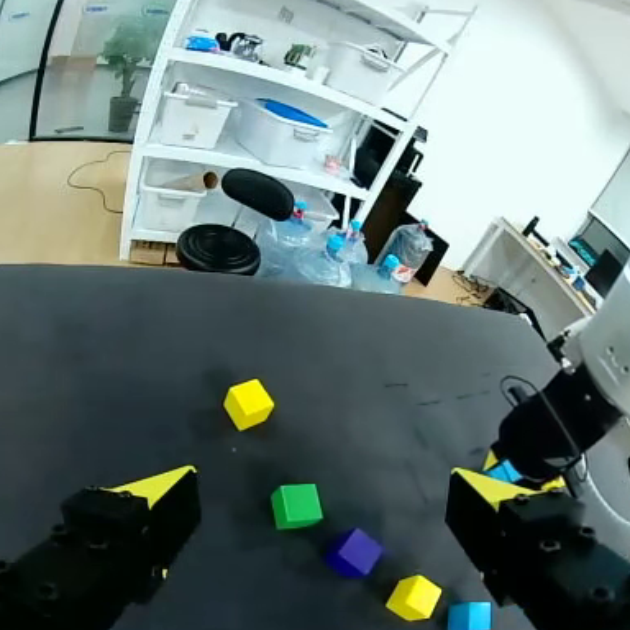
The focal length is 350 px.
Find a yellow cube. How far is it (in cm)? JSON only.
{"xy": [250, 402], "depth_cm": 29.0}
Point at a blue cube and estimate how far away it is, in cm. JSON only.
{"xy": [471, 617], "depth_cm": 21.4}
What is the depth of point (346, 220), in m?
1.80
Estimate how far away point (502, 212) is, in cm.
237.6
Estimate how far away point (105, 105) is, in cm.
202.4
